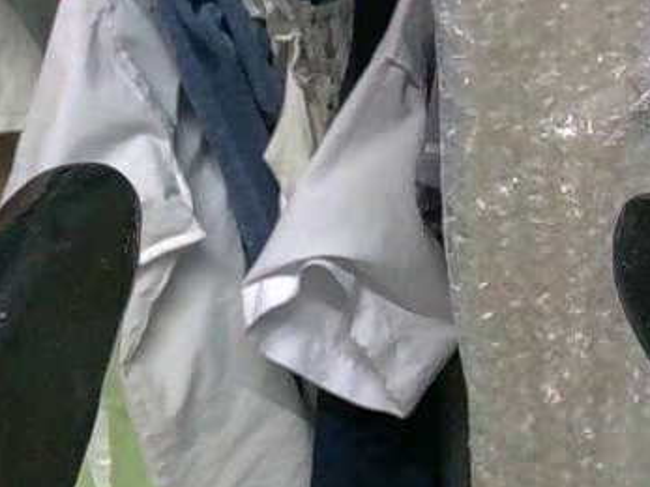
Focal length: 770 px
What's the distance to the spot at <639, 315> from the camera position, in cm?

10 cm.

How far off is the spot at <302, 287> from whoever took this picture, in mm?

440 mm.

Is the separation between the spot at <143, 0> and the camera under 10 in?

No.

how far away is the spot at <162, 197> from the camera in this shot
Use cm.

49 cm.

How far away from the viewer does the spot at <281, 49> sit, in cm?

49 cm.

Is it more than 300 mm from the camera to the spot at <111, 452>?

Yes.

